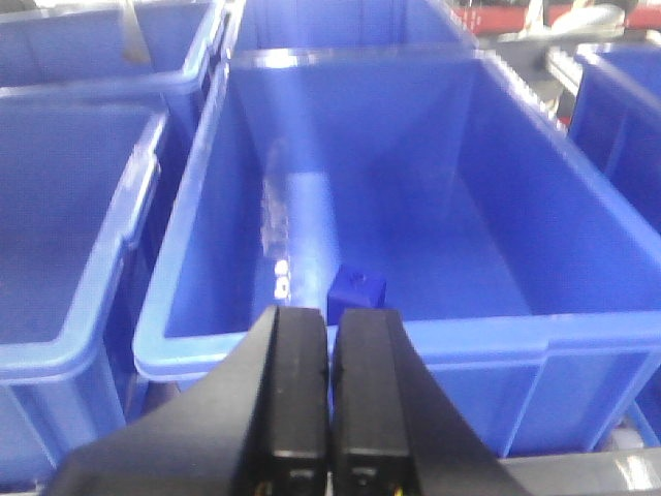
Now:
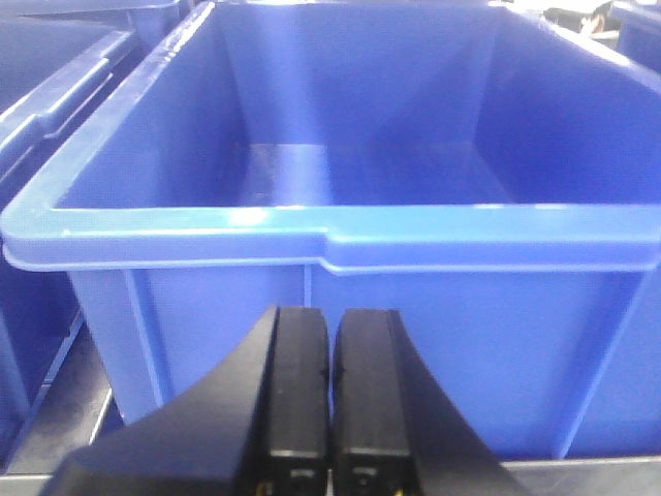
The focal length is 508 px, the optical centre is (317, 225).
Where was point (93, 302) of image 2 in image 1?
hidden
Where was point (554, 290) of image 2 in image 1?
[484, 369]
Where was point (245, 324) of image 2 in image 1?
hidden
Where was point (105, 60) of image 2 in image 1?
[155, 156]
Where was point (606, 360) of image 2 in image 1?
[525, 403]
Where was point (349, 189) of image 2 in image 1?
[350, 222]
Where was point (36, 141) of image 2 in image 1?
[124, 253]
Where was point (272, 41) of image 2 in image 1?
[279, 93]
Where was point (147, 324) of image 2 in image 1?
hidden
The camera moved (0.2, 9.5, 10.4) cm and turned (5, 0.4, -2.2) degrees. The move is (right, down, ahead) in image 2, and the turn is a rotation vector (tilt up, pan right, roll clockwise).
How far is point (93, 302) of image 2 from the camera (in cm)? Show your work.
Same point in image 1: hidden, so can't triangulate
Depth by eye ≈ 20.2 cm
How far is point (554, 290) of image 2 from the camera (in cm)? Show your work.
Same point in image 1: (484, 369)
Lens distortion: small
With the camera's turn undone = (484, 369) rotated by (-5, -0.4, 2.2) degrees = (478, 424)
Parallax in y = 424 - 290 = 134 px
Pixels from centre = 424 - 225 = 199 px
Depth = (focal length × move down - pixels from centre × move ahead) / parallax = (508 × 9.5 - 199 × 10.4) / 134 = (4826 - 2069.6) / 134 = 2756.4 / 134 = 20.6 cm
